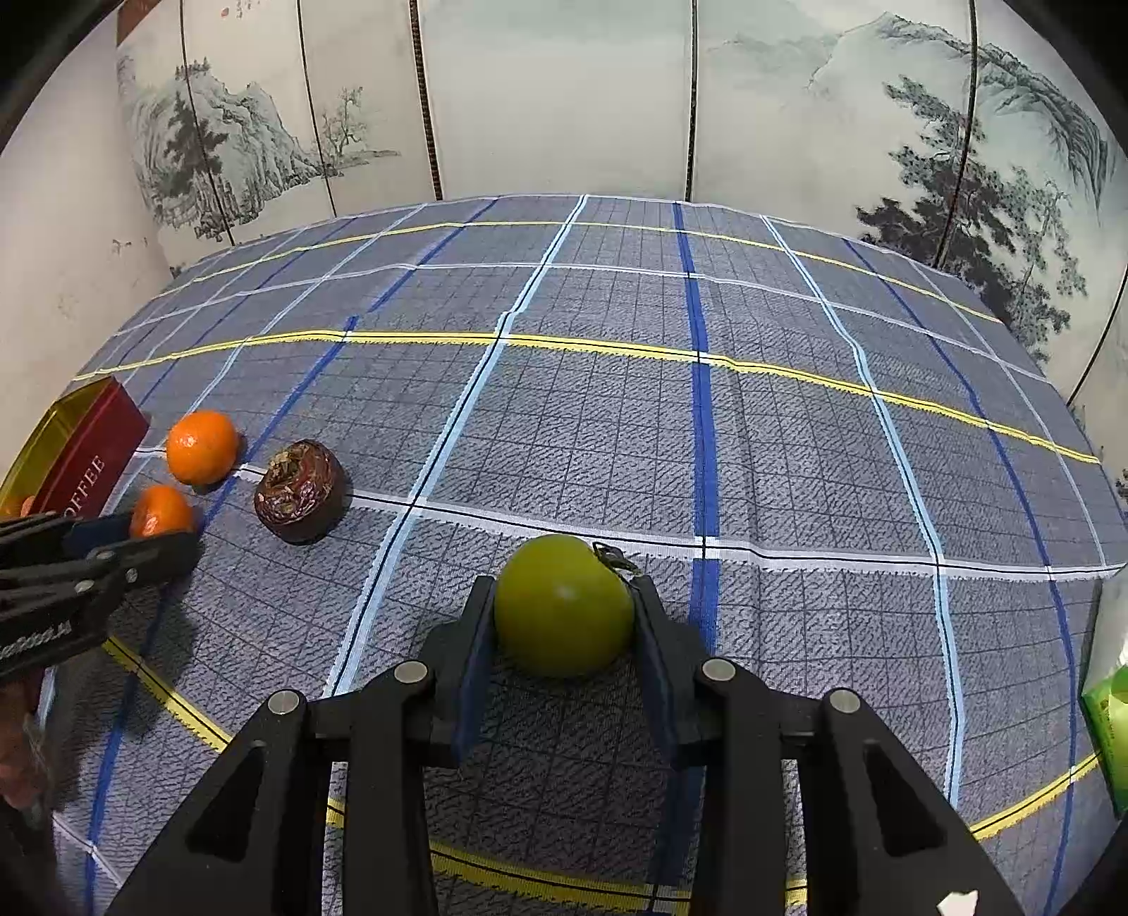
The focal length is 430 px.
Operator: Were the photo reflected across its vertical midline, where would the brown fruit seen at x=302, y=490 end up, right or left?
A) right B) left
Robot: A)
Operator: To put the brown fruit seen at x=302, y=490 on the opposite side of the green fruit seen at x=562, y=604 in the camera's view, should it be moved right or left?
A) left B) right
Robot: B)
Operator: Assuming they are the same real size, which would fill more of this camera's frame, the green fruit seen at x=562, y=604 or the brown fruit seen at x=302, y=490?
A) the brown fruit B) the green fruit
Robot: B)
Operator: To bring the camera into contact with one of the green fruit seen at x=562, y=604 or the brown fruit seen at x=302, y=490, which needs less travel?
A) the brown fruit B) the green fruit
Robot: B)
